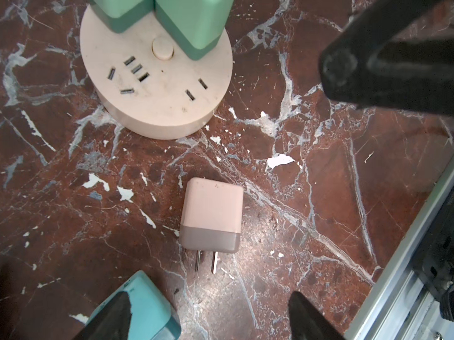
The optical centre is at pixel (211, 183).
Relative to the camera, what is the 3D location of the pink plug? Give three values in centimeters along the axes x right, y up, z forward. -> 0.0, -1.9, 14.4
Estimate the teal charger's position minus the fingertip point, component-wise along the camera axes x right, y up, z forward, in centimeters. -> -3.9, -2.6, 3.4
